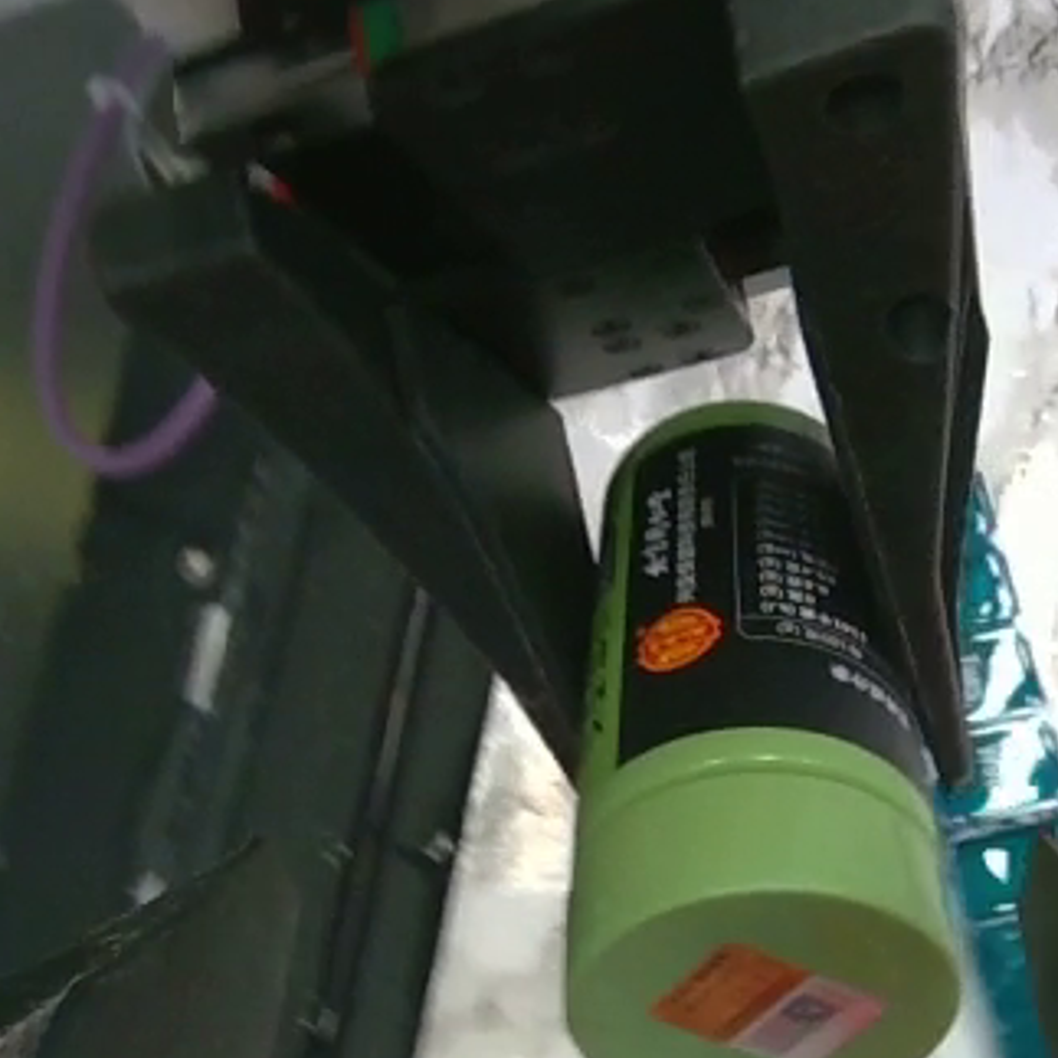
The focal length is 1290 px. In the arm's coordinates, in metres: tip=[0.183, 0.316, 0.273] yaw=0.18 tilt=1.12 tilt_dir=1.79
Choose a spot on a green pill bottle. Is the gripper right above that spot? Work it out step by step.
Green pill bottle: at (758, 922)
Spot straight below the gripper: (654, 884)
Gap right in the image ≈ 0.011 m
Gap up in the image ≈ -0.005 m
Image right, in the arm's axes = (cos(yaw), sin(yaw)) = (cos(0.18), sin(0.18)) = (0.984, 0.179)
Image up, in the arm's axes = (-sin(yaw), cos(yaw)) = (-0.179, 0.984)
Move = gap right · image right + gap up · image up = 0.011 · (0.984, 0.179) + (-0.005) · (-0.179, 0.984) = (0.012, -0.003) m
New position = tip + move = (0.183, 0.316) + (0.012, -0.003) = (0.195, 0.313) m
Length of the move = √(0.012² + (-0.003)²) = 0.012 m
Lined up (within 0.02 m)? 0.012 < 0.02, so yes
